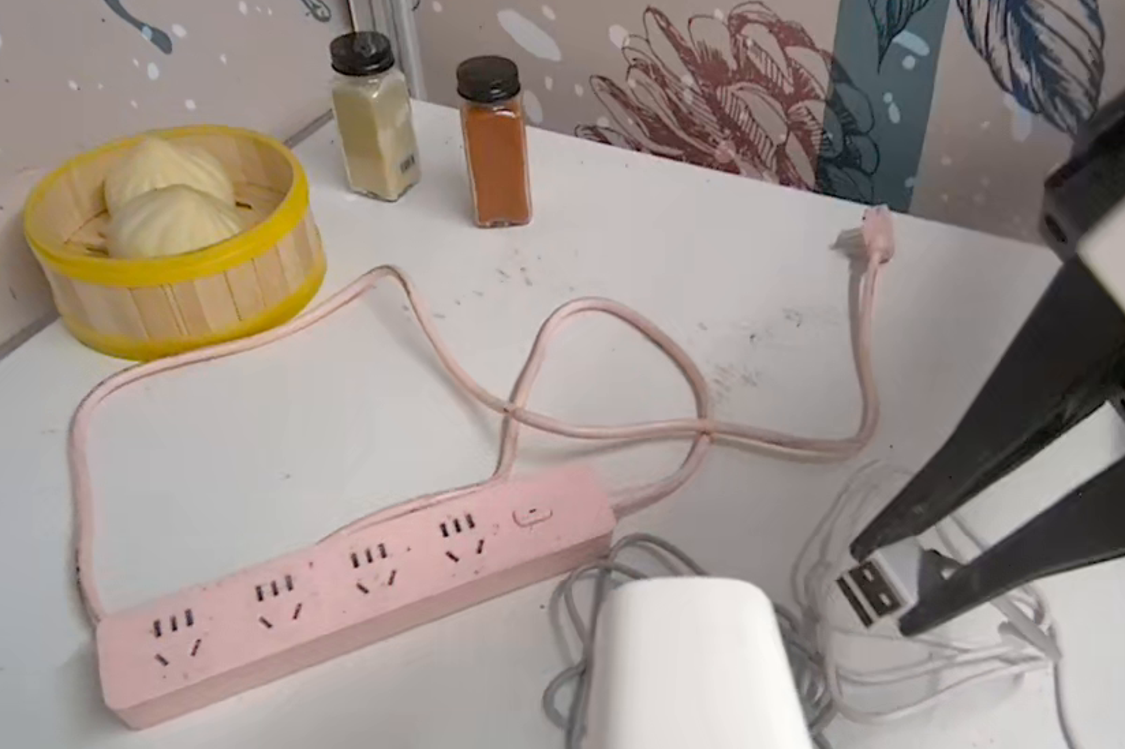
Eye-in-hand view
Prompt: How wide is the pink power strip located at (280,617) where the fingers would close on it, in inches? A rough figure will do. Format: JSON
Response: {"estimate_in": 2}

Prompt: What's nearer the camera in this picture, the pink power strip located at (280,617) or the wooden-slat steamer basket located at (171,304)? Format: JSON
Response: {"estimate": "pink power strip"}

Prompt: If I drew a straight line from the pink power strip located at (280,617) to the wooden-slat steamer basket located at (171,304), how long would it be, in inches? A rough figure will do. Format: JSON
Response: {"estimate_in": 9}

